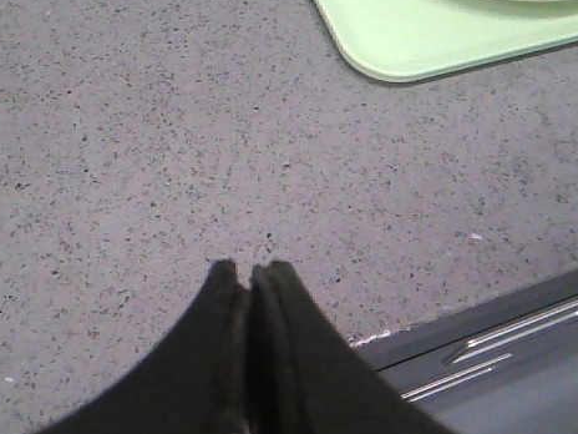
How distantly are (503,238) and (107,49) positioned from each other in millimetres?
240

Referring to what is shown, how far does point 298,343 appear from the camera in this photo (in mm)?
88

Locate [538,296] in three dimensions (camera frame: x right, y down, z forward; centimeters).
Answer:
(13.2, 4.1, 33.9)

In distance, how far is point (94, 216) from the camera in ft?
0.975

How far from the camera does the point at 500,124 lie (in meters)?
0.346

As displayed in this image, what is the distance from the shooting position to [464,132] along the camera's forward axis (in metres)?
0.341

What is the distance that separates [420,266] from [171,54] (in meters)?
0.182

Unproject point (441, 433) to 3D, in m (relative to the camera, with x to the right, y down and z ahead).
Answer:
(0.017, 0.023, 0.070)

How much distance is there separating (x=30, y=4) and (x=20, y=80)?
0.059 metres

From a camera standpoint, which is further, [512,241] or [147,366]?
[512,241]

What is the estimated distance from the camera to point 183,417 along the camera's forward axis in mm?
69

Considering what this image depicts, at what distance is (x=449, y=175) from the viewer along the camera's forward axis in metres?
0.328

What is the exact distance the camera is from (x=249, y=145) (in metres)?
0.324

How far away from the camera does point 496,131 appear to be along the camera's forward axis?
13.51 inches

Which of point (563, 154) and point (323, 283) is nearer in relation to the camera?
point (323, 283)

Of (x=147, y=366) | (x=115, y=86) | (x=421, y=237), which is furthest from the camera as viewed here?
(x=115, y=86)

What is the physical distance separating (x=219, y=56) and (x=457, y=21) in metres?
0.148

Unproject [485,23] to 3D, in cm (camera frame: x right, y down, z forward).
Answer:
(12.0, -11.9, 37.5)

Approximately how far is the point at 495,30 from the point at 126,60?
0.222 metres

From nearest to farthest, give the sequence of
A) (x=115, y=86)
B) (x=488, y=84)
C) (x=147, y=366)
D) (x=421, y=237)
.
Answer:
(x=147, y=366), (x=421, y=237), (x=115, y=86), (x=488, y=84)

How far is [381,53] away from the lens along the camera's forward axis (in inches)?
14.05

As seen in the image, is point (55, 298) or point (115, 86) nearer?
point (55, 298)

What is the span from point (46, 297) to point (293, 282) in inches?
7.99
